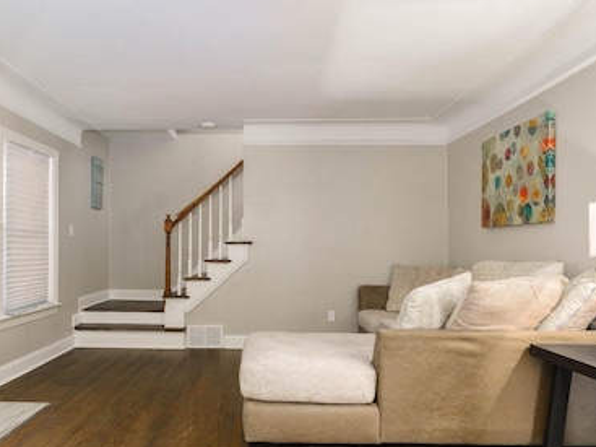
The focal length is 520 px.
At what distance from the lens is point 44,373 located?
14.0 feet

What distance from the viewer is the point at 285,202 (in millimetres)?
5691

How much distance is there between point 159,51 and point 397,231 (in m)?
3.28

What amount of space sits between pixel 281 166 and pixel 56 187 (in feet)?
7.70

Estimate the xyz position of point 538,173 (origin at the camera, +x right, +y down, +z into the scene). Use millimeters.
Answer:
(1705, -354, 3873)

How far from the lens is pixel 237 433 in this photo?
3036 mm

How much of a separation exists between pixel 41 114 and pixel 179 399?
9.51 ft

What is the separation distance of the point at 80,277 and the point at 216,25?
12.5 feet

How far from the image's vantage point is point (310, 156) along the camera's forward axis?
5.71 m

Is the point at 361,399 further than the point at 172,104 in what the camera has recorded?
No

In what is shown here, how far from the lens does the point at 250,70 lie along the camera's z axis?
389 cm

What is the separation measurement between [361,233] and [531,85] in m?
2.29

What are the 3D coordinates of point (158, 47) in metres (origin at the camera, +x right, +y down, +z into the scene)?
(-0.93, -1.16, 3.41)

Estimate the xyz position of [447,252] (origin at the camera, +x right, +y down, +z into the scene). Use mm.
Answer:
(1582, 320, 5684)

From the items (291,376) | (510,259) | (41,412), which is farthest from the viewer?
(510,259)

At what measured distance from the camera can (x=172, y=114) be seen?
16.8ft

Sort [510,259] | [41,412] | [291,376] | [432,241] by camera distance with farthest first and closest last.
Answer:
[432,241]
[510,259]
[41,412]
[291,376]

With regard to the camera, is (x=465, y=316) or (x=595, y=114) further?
(x=595, y=114)

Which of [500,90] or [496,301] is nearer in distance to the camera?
[496,301]

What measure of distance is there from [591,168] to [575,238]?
1.49 feet

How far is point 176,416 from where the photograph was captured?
3.27 m

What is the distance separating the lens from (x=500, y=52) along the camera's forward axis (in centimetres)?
363

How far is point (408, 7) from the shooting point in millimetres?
2902
